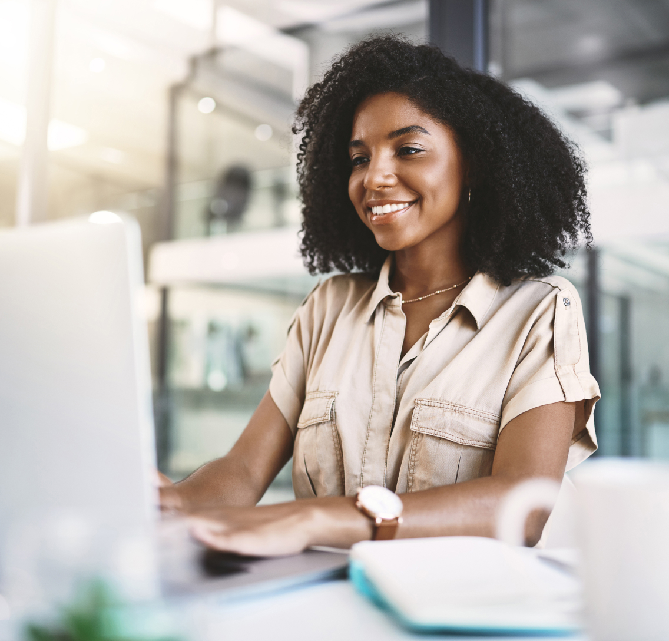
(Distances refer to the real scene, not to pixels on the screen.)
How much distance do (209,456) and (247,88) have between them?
5.99 feet

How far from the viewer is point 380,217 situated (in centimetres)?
142

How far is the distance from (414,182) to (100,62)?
2.62 m

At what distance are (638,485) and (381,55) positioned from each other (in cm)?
121

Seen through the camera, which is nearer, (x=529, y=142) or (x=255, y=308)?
(x=529, y=142)

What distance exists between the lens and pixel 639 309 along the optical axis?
95.4 inches

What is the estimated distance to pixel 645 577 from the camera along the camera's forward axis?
493mm

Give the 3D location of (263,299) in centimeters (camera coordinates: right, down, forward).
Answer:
(-34, -10, 321)

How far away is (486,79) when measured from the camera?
1.52 meters

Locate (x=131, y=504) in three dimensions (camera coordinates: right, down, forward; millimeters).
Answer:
(-175, 158, 578)

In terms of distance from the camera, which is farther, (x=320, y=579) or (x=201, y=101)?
(x=201, y=101)

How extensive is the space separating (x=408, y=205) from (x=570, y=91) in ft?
4.67

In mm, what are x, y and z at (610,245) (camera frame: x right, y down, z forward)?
(994, -270, 2424)

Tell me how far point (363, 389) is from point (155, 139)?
2547 mm

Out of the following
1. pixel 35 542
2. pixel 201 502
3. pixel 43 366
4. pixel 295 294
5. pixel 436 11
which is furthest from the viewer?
pixel 295 294

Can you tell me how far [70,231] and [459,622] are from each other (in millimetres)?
454

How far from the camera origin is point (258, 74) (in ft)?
10.7

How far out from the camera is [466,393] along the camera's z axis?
4.02 ft

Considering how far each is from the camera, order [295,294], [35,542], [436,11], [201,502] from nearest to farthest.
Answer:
1. [35,542]
2. [201,502]
3. [436,11]
4. [295,294]

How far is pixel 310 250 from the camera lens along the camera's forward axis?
176 cm

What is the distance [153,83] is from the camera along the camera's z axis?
3.40 m

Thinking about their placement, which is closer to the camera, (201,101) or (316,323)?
(316,323)

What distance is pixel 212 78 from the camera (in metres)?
3.38
